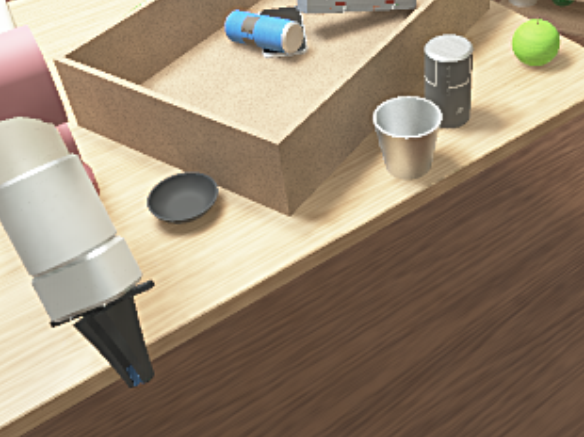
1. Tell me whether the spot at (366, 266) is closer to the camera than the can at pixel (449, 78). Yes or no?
no
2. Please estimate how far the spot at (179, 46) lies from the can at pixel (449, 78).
~49.2 cm
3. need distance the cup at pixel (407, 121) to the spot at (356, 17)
Somewhere around 37.5 cm.
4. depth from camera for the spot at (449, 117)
It's roughly 101.5 cm from the lens.
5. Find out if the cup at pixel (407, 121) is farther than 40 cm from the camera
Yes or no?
yes
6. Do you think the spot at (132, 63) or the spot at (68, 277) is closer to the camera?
That would be the spot at (68, 277).
